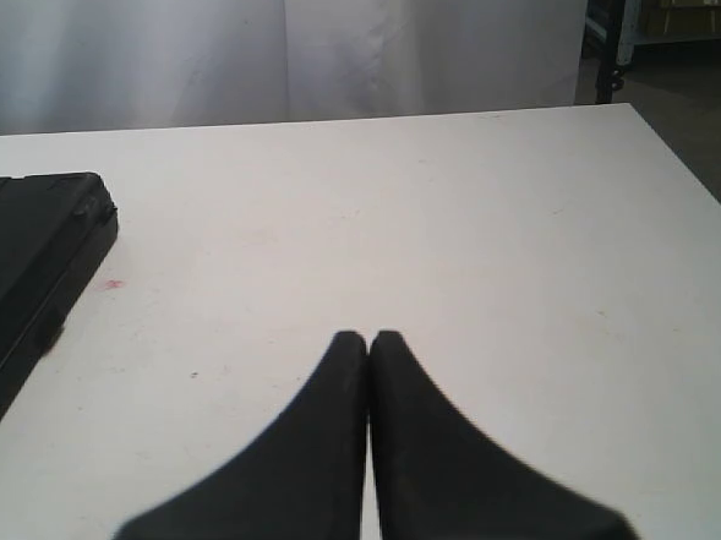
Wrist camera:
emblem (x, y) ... Not found
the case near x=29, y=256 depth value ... 38.2 centimeters
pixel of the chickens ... Not visible
